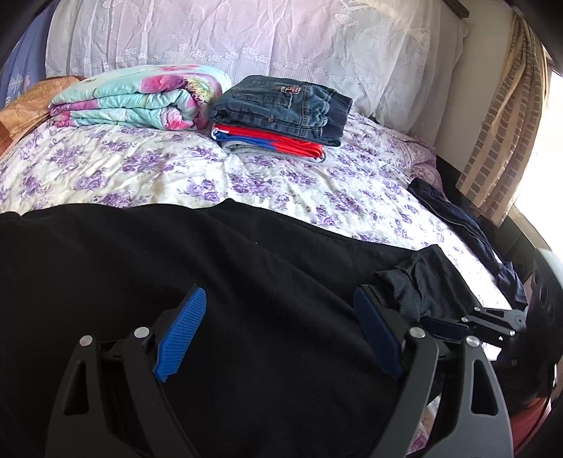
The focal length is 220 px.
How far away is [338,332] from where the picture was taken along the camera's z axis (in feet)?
0.446

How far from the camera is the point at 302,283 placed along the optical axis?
0.160 m

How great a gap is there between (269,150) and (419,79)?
34.61 inches

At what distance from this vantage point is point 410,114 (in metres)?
0.765

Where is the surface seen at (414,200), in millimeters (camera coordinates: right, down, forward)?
(384, -91, 528)

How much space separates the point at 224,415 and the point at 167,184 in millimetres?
216

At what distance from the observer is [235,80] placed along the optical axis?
64.5 cm

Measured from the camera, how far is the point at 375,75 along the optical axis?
62.9 cm

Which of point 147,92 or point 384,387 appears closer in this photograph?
point 384,387

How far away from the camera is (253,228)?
0.192 metres

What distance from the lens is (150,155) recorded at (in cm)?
25.2

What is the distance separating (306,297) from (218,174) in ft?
0.670

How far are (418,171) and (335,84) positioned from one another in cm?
49.5

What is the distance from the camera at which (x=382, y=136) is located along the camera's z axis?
0.742 metres

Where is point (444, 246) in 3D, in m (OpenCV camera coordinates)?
(0.362, 0.030, 0.376)

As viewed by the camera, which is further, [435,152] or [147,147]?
[435,152]

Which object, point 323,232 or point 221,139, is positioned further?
point 221,139
